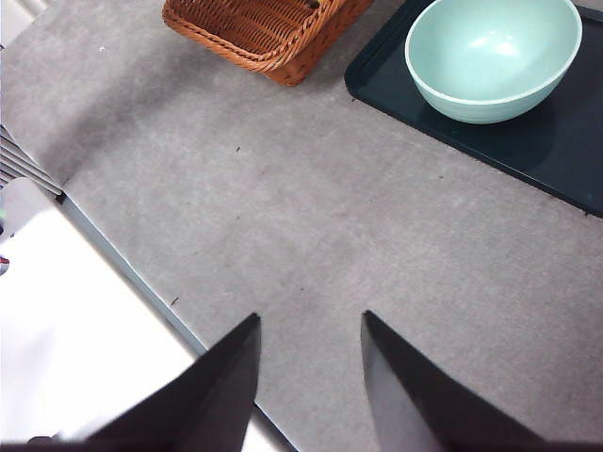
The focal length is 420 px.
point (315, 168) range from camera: 38.5 cm
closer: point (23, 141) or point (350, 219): point (350, 219)
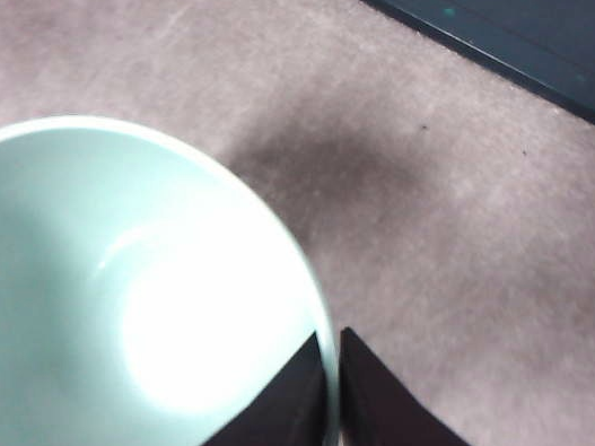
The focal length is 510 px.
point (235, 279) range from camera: 16.5 cm
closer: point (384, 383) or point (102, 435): point (384, 383)
